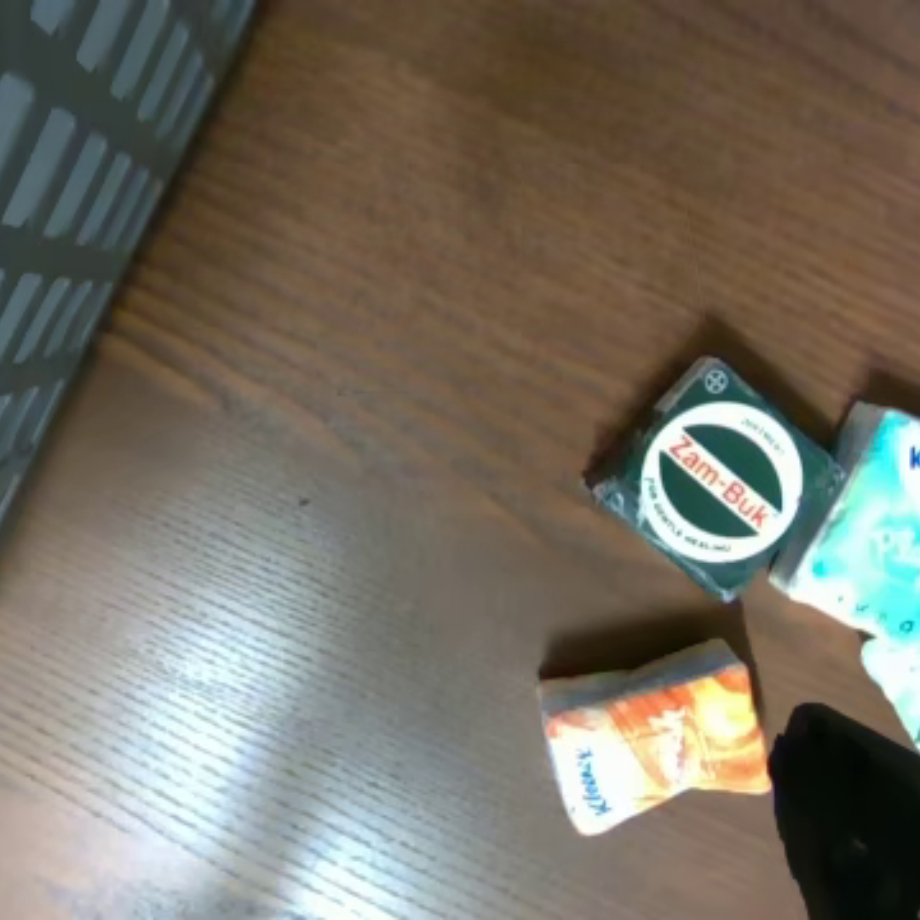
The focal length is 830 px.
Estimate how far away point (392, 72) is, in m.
0.304
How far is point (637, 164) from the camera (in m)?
0.301
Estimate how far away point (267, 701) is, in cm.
33.3
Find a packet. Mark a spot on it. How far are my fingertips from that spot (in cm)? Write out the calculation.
Where the fingertips would meet: at (355, 756), depth ~ 9.5 cm
Packet: at (650, 727), depth ~ 28.8 cm
Ahead = object depth - fingertip depth = 28.8 - 9.5 = 19.3 cm
Right of the fingertips ~ 10.1 cm
Down from the fingertips ~ 5.9 cm
Total distance = sqrt(ahead**2 + right**2 + down**2) = sqrt(19.3**2 + 10.1**2 + 5.9**2) = 22.6 cm
